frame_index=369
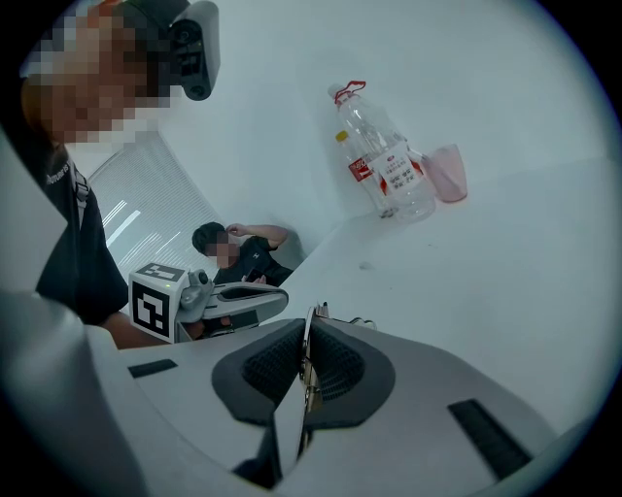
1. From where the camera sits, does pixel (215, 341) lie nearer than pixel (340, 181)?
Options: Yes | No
Yes
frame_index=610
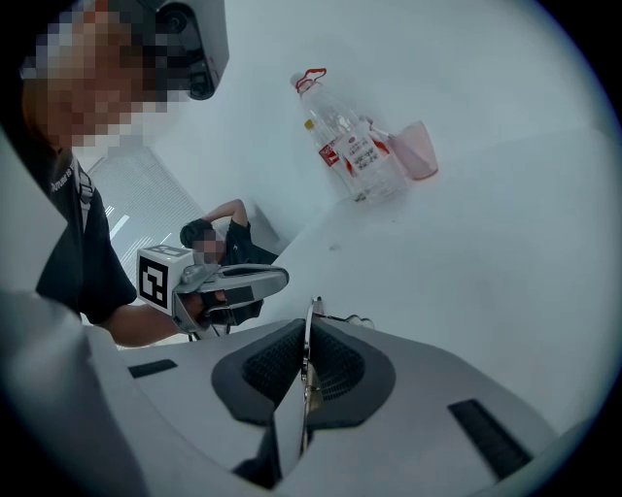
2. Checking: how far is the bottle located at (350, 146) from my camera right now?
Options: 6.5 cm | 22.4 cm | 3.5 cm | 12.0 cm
22.4 cm
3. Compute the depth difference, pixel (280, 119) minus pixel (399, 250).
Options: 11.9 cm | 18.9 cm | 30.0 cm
18.9 cm
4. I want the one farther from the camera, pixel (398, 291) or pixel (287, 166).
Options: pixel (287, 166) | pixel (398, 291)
pixel (287, 166)
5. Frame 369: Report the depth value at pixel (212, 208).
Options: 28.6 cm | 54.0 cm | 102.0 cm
102.0 cm
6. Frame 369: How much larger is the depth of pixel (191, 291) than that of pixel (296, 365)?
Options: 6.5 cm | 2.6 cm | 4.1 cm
6.5 cm
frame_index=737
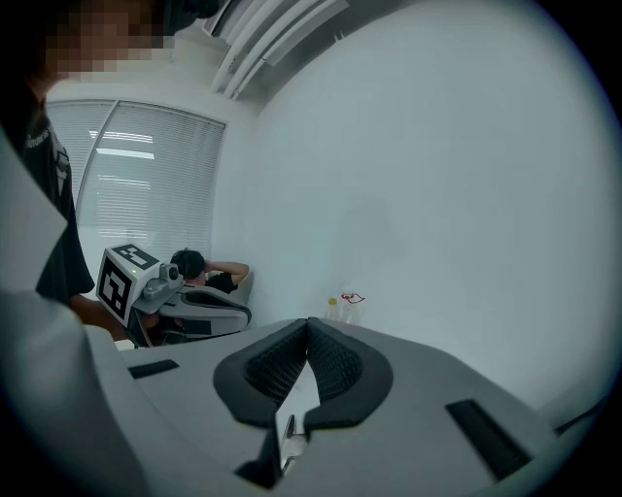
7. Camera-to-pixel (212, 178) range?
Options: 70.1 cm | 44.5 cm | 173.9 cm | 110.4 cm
110.4 cm
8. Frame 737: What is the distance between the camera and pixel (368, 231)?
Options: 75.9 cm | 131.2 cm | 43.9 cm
43.9 cm
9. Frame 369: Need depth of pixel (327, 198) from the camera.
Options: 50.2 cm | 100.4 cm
50.2 cm
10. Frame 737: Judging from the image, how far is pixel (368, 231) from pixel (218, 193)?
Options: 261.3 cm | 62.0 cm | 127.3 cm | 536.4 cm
127.3 cm
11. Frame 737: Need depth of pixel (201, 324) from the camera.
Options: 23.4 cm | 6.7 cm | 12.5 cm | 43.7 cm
12.5 cm
